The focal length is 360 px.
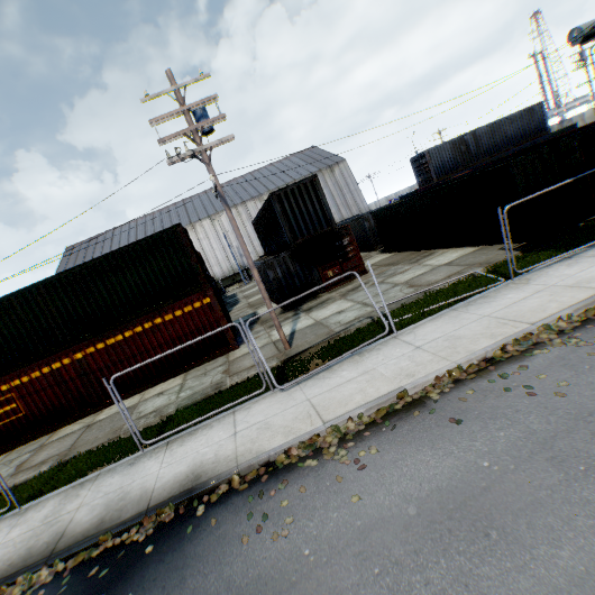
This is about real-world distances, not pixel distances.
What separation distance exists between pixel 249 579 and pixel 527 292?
9.00m

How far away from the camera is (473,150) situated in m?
34.1

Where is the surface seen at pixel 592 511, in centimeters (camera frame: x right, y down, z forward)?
(305, 223, 390)

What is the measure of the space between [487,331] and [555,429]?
337cm

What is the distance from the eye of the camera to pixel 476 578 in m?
3.64

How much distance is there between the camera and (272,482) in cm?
626

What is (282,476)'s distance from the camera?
6315 mm

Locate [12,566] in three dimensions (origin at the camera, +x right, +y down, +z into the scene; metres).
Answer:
(-5.42, 5.12, 6.32)

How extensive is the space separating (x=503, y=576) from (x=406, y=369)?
4.56 metres

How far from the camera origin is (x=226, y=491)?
21.3 feet

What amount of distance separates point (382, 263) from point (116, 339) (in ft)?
50.7

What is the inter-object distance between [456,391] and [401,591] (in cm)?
387

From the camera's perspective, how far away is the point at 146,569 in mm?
5309

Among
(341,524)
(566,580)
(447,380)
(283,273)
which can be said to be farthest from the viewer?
(283,273)

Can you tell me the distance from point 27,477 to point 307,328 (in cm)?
1070

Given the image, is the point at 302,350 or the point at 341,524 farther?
the point at 302,350

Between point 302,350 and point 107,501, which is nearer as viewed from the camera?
point 107,501

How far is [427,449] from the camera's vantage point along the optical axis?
5.66 metres

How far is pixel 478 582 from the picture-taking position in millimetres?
3604

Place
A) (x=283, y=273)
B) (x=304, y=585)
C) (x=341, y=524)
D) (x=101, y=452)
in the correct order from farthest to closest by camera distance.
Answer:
1. (x=283, y=273)
2. (x=101, y=452)
3. (x=341, y=524)
4. (x=304, y=585)

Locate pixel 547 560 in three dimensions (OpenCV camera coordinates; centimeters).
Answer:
(240, 256, 359)

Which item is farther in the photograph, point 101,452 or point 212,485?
point 101,452

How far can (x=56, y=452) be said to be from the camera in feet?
38.5
